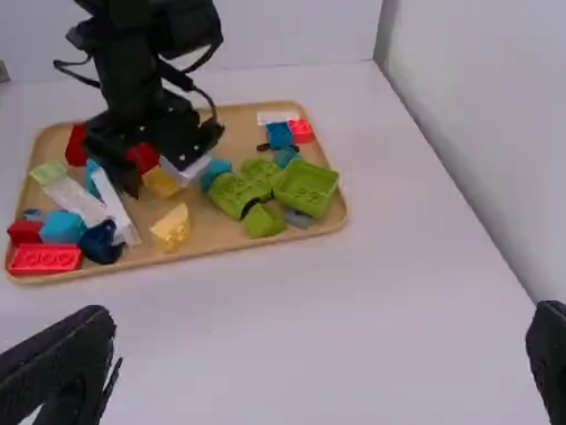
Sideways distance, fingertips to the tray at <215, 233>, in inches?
left: 5
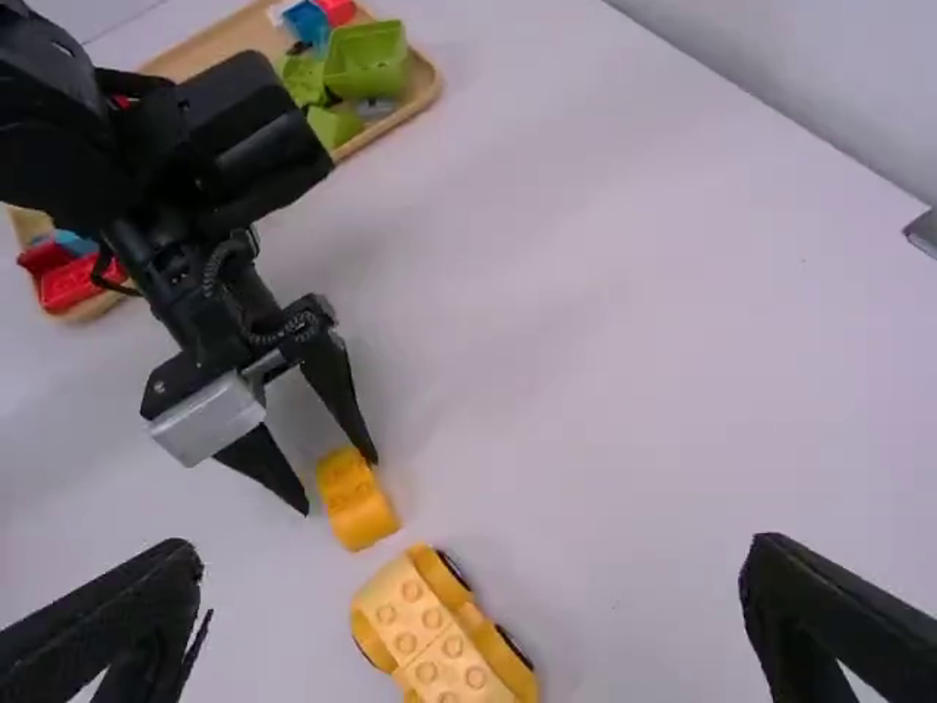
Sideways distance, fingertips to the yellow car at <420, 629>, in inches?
left: 1
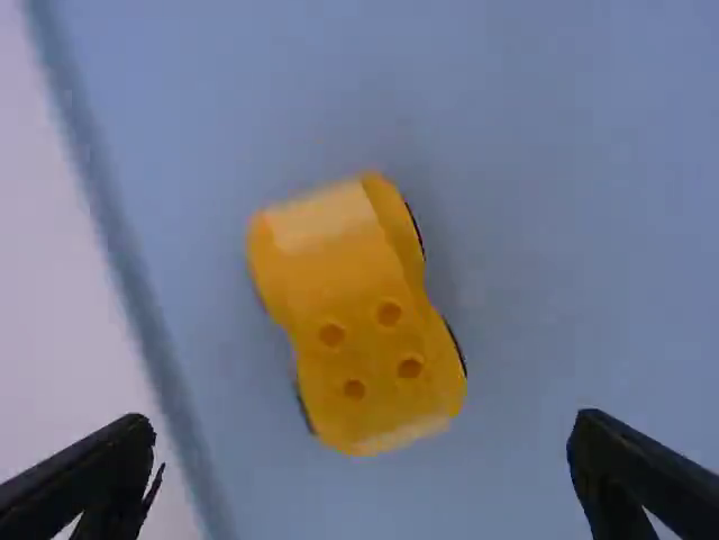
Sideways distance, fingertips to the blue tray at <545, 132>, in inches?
right: 3
